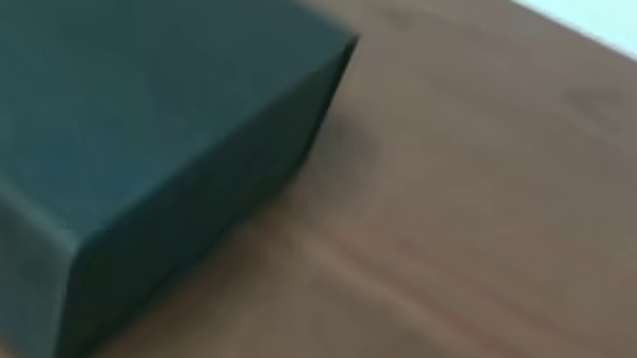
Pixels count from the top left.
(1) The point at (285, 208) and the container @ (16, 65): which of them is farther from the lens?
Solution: point at (285, 208)
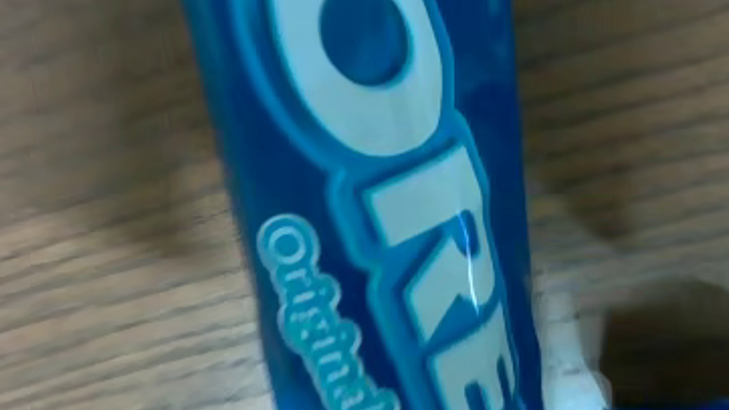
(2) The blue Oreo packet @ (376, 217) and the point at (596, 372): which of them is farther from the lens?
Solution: point at (596, 372)
